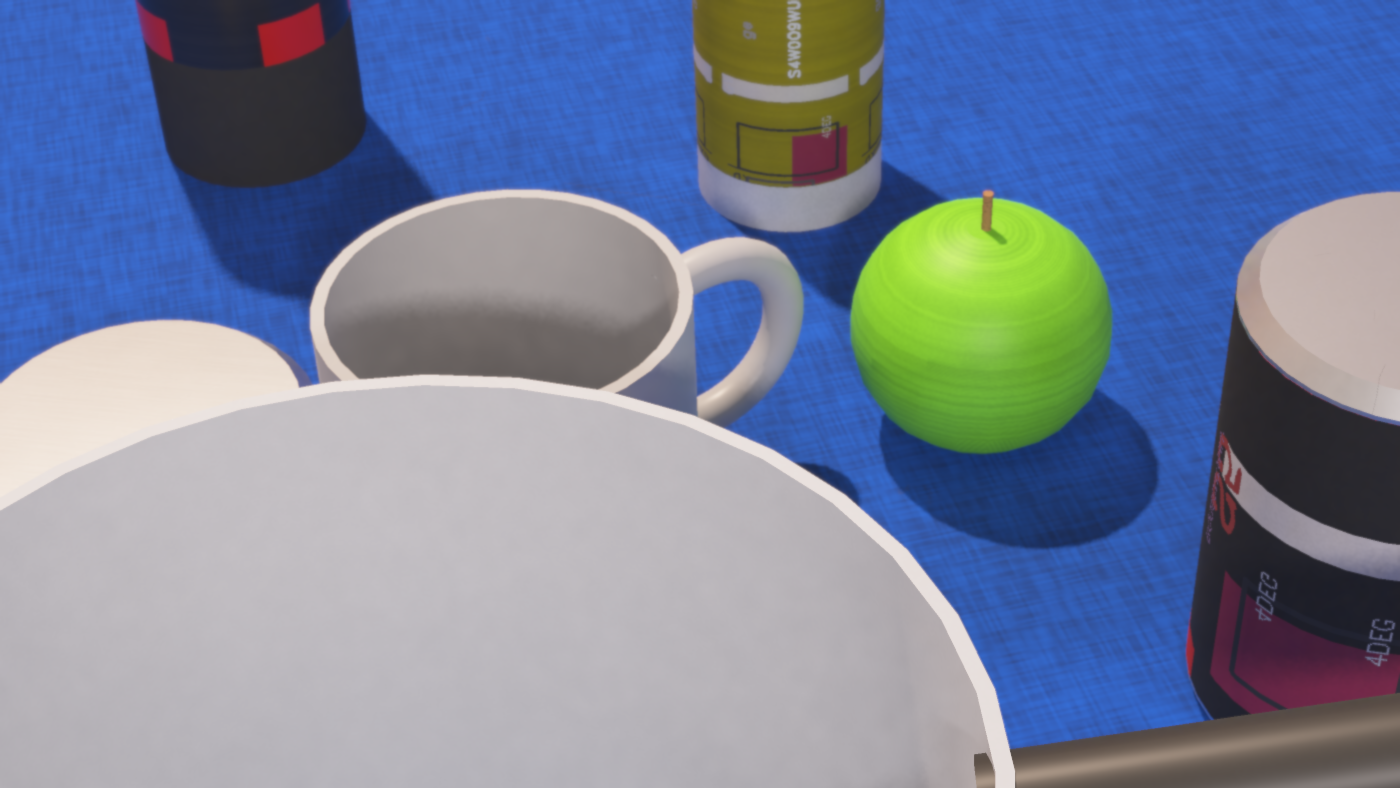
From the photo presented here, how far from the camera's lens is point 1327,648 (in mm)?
490

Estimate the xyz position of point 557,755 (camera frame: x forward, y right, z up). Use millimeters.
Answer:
(510, -30, -76)

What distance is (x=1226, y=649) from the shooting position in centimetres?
51.4

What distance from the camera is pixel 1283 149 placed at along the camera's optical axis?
704mm

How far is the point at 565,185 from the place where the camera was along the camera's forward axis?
701 millimetres

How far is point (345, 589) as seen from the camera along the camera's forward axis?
48.0 centimetres

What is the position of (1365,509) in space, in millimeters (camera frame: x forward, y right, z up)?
(465, 127, -22)

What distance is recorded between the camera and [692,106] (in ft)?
2.399

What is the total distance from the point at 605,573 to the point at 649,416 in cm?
4.4

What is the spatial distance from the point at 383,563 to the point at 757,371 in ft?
0.460

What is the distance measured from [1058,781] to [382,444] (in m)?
0.152

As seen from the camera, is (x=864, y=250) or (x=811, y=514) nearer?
(x=811, y=514)

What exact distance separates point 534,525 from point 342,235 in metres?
0.237

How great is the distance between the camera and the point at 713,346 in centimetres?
64.2

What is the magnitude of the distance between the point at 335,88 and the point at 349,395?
0.267 metres

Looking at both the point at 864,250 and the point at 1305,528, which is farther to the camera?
the point at 864,250

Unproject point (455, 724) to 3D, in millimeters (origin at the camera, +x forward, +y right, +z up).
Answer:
(507, -51, -69)

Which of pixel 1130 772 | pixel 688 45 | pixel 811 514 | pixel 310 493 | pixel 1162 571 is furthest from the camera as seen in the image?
pixel 688 45

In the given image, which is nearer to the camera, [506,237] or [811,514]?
[811,514]

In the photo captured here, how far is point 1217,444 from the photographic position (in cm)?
50.2

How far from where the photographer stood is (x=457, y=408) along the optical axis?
0.454 meters

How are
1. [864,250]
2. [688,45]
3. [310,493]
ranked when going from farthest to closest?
[688,45] > [864,250] > [310,493]

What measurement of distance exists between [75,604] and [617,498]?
0.102 m
